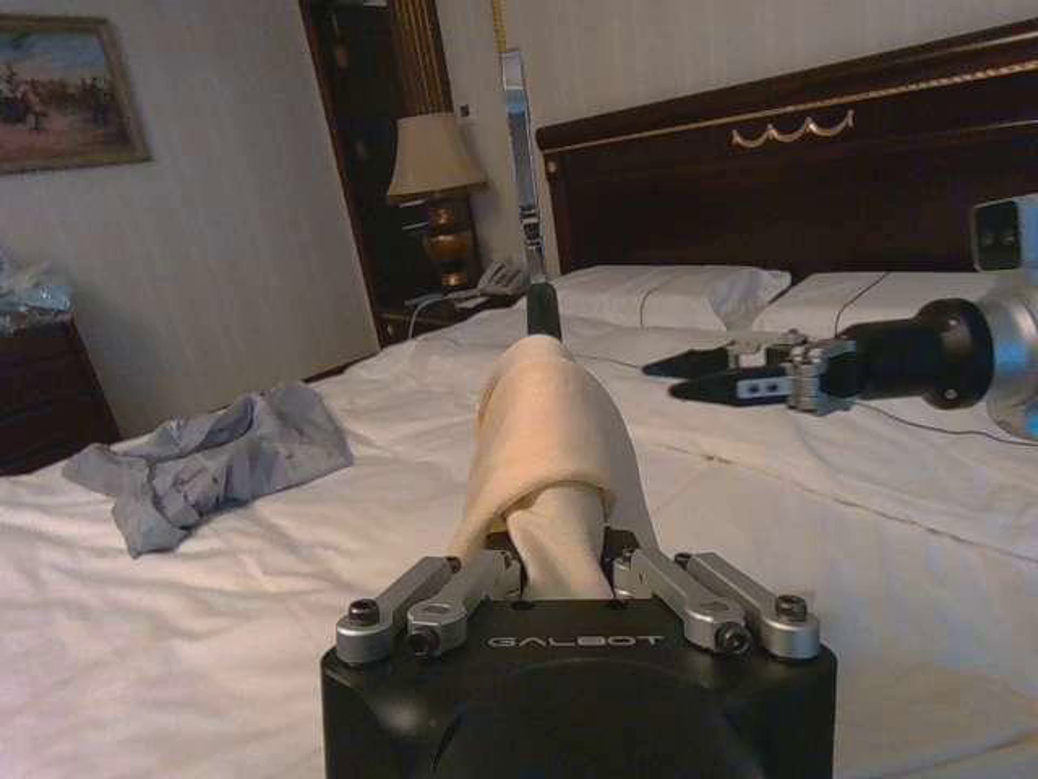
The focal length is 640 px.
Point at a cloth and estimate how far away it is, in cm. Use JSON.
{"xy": [276, 438], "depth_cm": 120.7}
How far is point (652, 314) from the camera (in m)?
1.837
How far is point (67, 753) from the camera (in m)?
0.615
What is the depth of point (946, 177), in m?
1.537
